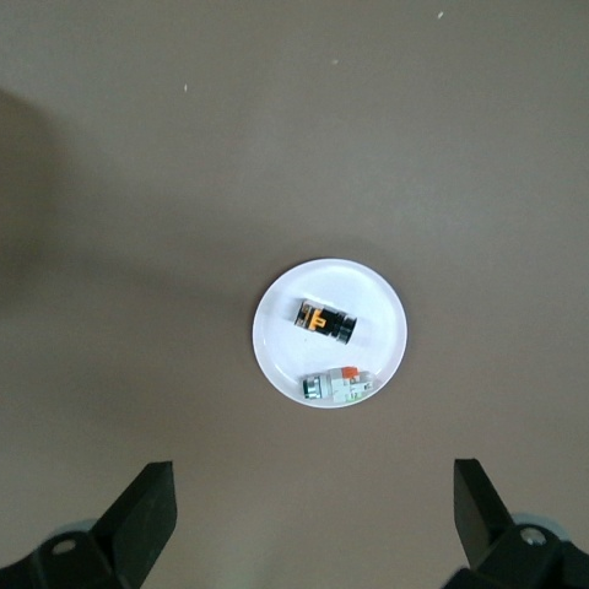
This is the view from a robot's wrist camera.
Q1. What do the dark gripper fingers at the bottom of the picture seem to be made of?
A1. They look like they're made of black plastic or dark-coated metal.

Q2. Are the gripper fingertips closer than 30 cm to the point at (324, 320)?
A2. no

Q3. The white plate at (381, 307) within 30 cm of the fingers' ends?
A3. no

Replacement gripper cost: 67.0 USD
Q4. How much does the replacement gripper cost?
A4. 67.0 USD

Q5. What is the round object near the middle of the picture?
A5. A white plate

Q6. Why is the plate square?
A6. The plate isn't square; it's round.

